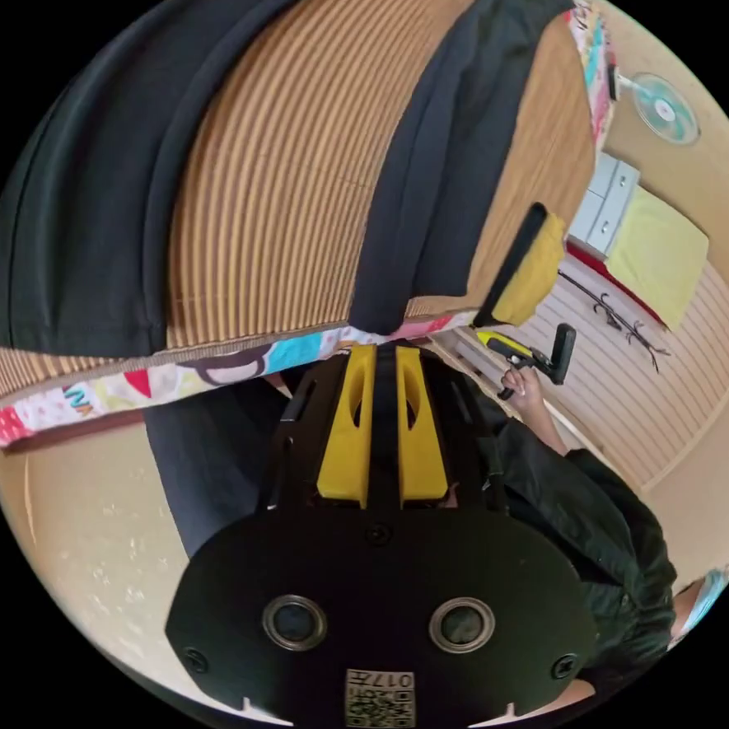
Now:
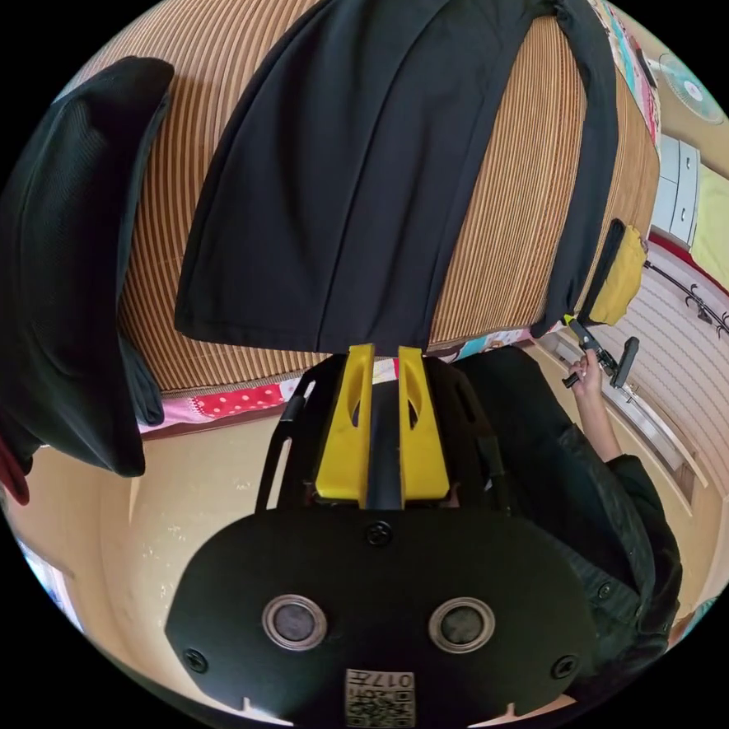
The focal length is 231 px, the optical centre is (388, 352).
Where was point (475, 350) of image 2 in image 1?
[302, 356]
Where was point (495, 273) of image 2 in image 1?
[318, 219]
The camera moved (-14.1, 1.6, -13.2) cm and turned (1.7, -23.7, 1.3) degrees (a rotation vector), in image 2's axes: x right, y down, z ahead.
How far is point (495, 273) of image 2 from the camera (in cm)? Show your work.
In image 1: (318, 219)
Lens distortion: too large to triangulate
Estimated depth ≈ 30.0 cm
